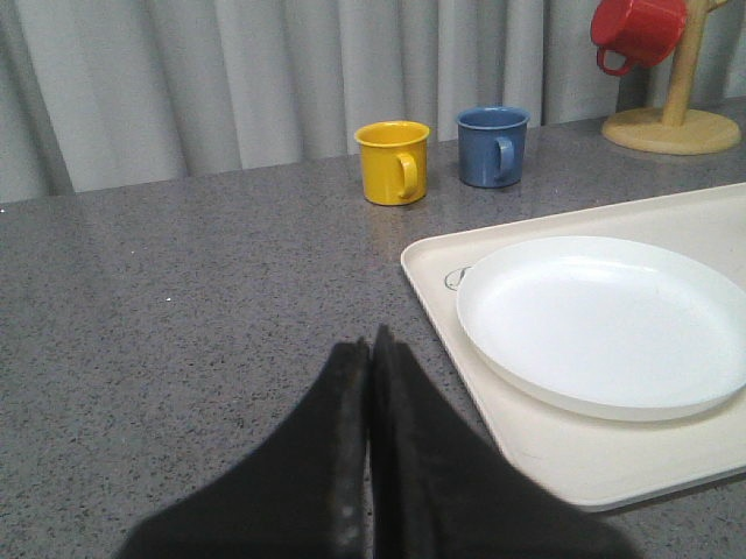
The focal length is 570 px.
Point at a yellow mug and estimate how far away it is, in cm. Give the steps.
Position in the image: (392, 146)
Edges: (361, 163), (426, 163)
Size in the image = 426 - 361 = 65 px
Actual size: about 6.6 cm
Distance = focal length * actual size / size in the image = 570 * 6.6 / 65 = 57.9 cm
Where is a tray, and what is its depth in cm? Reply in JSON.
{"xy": [602, 465], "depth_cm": 29.4}
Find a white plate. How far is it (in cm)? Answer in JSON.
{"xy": [612, 328], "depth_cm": 38.7}
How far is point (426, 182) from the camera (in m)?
0.607
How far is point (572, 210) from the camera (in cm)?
55.8
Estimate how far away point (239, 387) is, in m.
0.366
